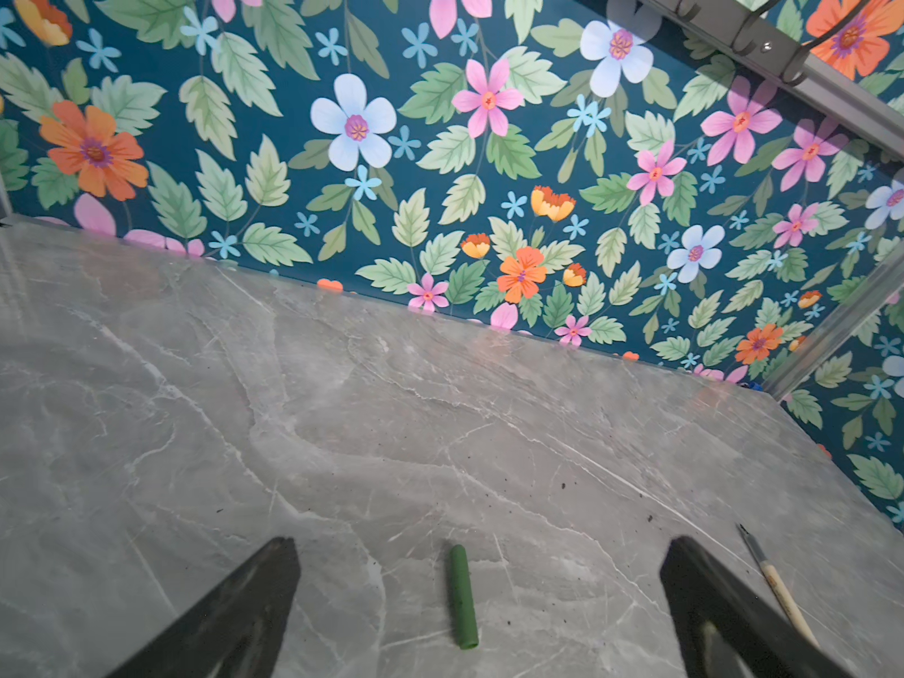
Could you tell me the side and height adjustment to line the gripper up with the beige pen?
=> 293 millimetres right, then 278 millimetres down
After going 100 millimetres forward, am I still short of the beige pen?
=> yes
